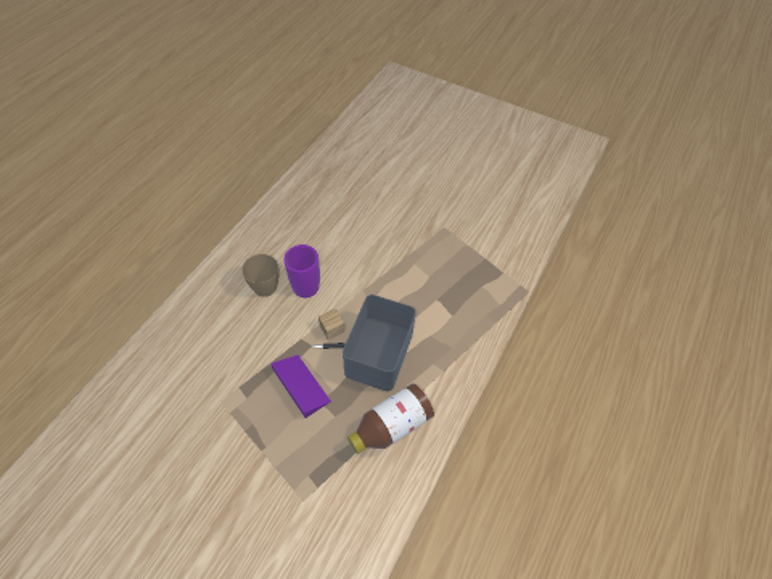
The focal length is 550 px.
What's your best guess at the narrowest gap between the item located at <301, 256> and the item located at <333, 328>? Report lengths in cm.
5.8

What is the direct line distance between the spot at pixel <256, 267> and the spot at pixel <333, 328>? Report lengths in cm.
19.4

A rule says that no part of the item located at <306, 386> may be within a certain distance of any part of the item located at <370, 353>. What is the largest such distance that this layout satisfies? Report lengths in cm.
4.3

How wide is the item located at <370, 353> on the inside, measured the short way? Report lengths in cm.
8.4

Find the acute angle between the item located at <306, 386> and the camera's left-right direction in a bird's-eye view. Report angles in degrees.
54

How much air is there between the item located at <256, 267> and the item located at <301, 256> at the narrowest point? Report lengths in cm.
1.3

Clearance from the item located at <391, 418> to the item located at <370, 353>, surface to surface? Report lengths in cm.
2.0

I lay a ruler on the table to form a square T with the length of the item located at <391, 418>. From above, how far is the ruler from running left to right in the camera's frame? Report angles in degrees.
53

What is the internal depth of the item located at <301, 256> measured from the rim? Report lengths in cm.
8.5

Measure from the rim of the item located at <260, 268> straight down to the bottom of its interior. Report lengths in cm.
5.5

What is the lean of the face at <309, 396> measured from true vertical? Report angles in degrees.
63

